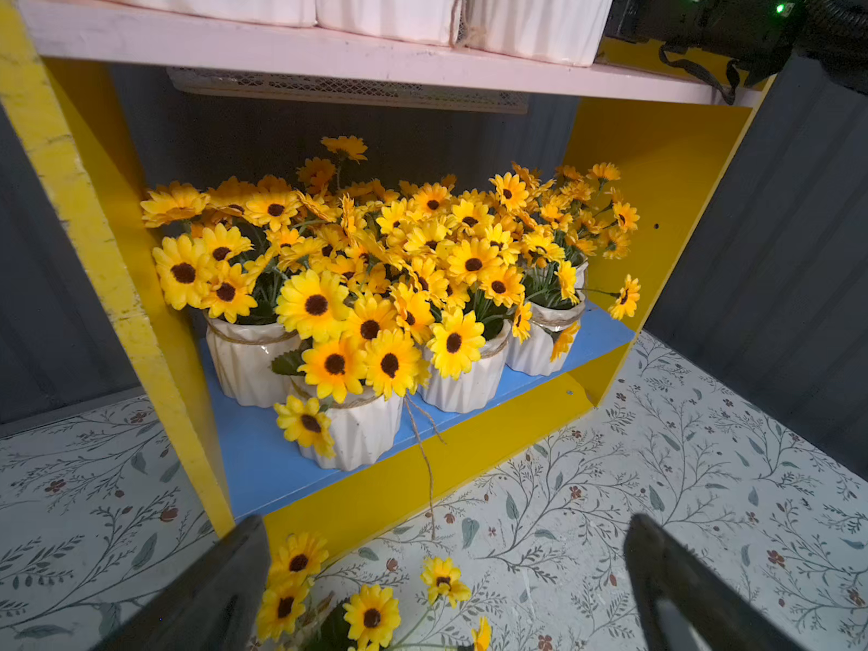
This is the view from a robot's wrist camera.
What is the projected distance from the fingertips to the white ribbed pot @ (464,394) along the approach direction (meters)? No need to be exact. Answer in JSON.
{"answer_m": 0.20}
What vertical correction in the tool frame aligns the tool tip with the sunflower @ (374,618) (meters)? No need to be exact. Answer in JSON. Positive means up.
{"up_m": -0.18}
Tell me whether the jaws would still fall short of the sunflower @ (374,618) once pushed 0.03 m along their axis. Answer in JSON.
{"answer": true}
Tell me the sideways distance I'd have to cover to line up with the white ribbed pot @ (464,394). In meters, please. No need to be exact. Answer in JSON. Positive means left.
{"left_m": -0.02}
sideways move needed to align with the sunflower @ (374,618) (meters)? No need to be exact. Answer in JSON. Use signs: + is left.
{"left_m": 0.05}
